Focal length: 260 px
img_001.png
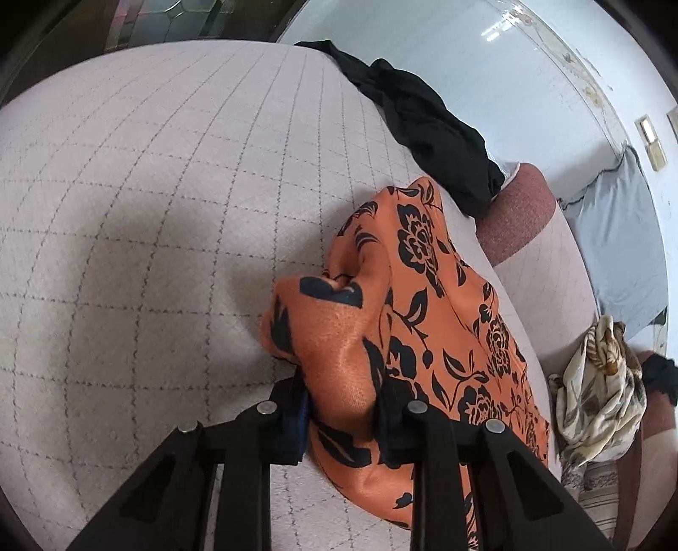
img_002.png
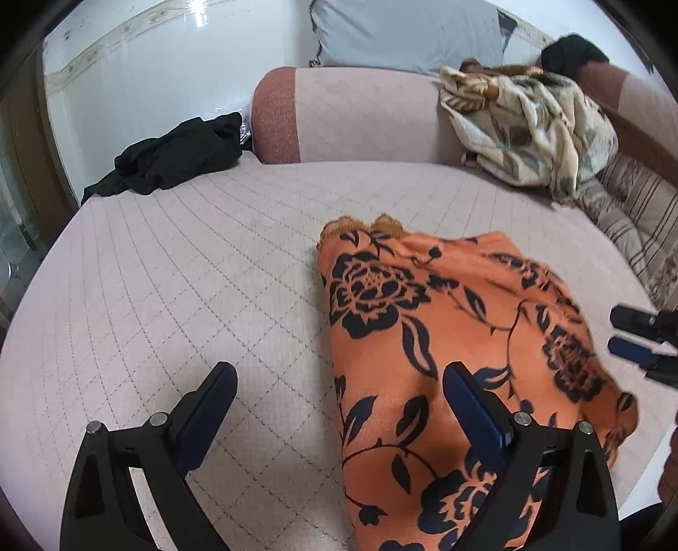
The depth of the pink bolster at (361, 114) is 0.43 meters.
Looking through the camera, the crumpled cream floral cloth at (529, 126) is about 0.32 meters away.
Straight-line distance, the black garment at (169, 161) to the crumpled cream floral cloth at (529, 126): 0.67 meters.
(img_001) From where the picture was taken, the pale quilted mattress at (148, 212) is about 0.10 meters away.
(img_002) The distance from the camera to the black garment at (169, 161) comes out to 0.35 meters.
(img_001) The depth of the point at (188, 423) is 0.06 meters.
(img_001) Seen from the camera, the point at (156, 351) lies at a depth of 0.09 meters.
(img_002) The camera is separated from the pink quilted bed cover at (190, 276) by 0.24 meters.
